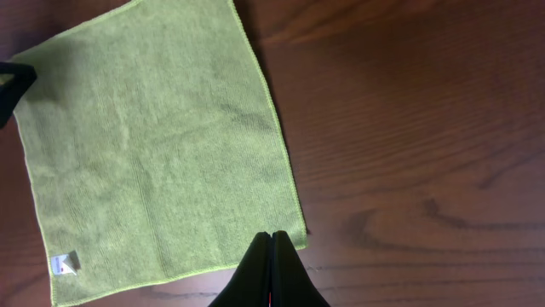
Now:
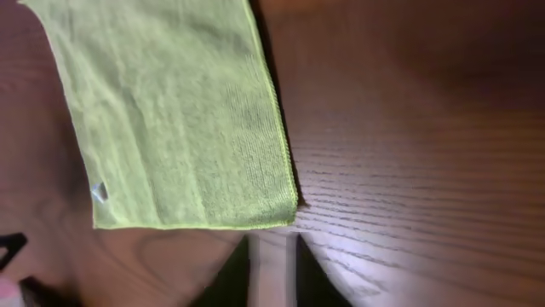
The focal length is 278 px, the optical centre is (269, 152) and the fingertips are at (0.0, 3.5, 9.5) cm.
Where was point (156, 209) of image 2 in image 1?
[158, 263]
